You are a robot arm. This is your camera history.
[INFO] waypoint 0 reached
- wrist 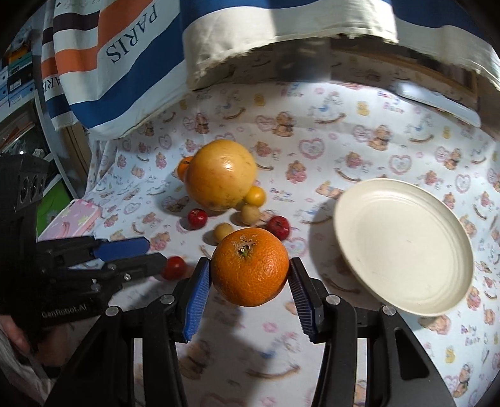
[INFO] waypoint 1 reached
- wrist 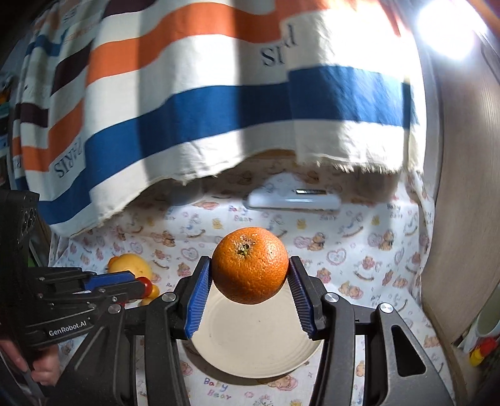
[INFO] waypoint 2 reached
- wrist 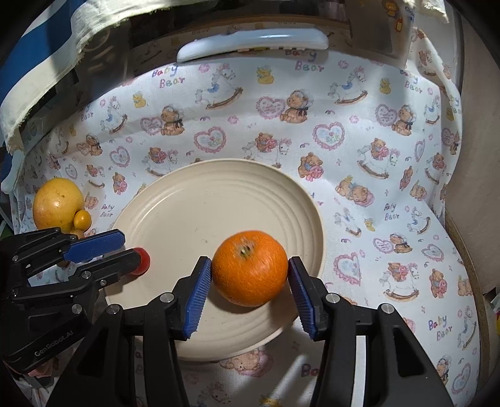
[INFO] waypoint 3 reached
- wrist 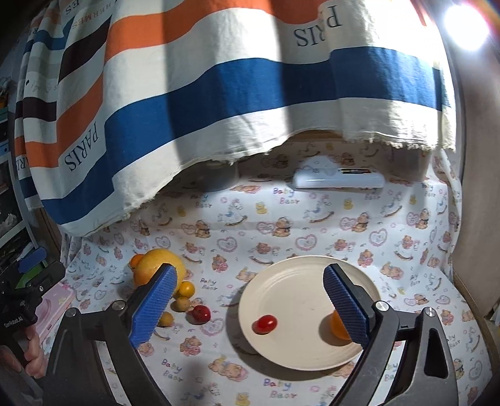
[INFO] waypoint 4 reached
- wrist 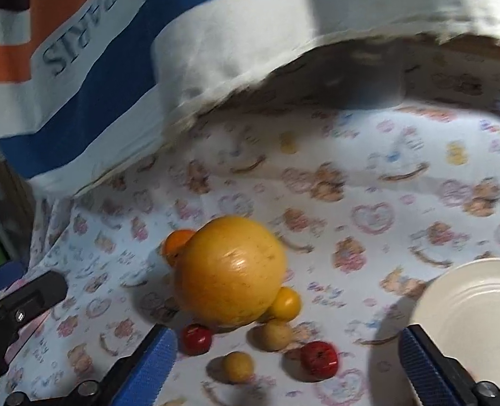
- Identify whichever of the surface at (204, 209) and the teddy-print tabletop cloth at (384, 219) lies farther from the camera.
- The surface at (204, 209).
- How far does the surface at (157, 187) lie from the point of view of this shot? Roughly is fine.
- About 34cm.
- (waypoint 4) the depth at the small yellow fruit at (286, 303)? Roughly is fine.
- About 22cm.
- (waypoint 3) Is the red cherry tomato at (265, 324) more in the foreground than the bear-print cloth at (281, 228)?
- Yes.
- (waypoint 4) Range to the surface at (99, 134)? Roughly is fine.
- About 25cm.
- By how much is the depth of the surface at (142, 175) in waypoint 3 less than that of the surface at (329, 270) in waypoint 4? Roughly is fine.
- 7cm.
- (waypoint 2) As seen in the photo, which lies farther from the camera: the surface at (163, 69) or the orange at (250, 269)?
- The surface at (163, 69).
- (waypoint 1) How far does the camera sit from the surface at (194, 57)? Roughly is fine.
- About 17cm.
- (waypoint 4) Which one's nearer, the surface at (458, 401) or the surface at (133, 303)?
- The surface at (458, 401).
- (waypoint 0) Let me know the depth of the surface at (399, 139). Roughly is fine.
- About 19cm.
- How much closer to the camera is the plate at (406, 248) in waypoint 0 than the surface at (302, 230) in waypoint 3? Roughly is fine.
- 14cm.
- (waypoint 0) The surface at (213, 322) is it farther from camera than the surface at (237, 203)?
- No.
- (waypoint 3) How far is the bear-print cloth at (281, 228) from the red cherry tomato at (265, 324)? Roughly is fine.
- About 15cm.
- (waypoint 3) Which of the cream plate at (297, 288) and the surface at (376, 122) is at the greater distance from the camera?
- The cream plate at (297, 288).
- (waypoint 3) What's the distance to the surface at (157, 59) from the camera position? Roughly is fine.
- About 18cm.
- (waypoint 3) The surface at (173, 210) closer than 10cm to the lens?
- No.
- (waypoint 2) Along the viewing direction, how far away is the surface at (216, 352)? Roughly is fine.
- About 9cm.
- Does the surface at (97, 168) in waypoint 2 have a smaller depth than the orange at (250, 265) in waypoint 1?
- No.
